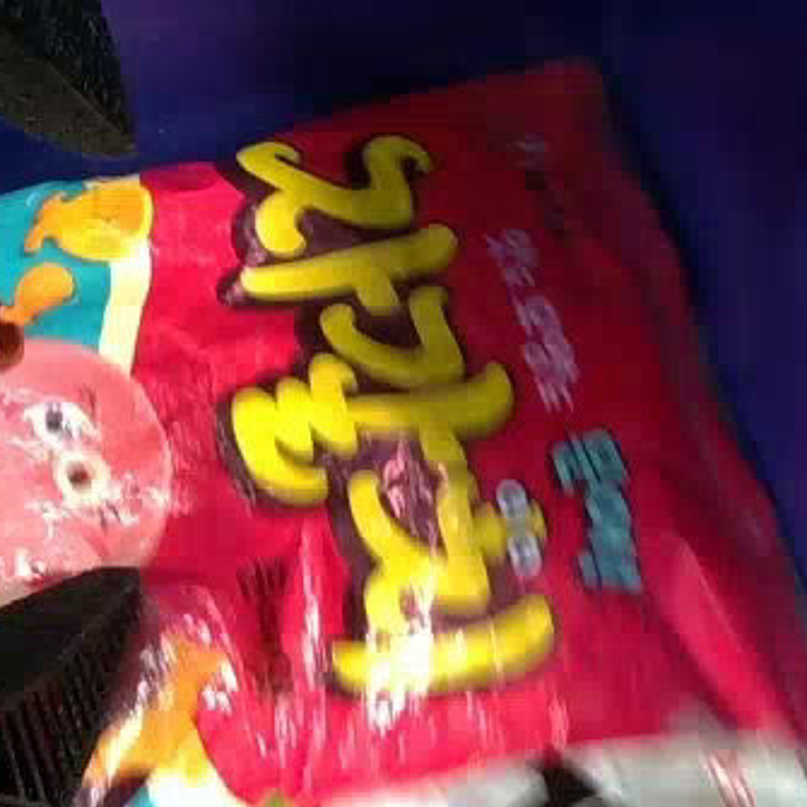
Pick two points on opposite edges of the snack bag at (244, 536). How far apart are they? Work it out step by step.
Physical size ~ 13.1 cm
Edge pixels: (162, 170), (304, 799)
Size in pixels = sqrt((304 - 162)**2 + (799 - 170)**2) = 645 px
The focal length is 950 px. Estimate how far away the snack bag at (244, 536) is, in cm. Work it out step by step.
Depth = focal length * physical size / size in pixels = 950 * 13.1 / 645 = 19.3 cm
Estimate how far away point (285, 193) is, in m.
0.200
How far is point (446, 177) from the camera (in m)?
0.209
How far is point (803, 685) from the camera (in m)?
0.187
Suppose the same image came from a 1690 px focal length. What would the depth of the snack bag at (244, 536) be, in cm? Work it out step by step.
Depth = focal length * physical size / size in pixels = 1690 * 13.1 / 645 = 34.3 cm
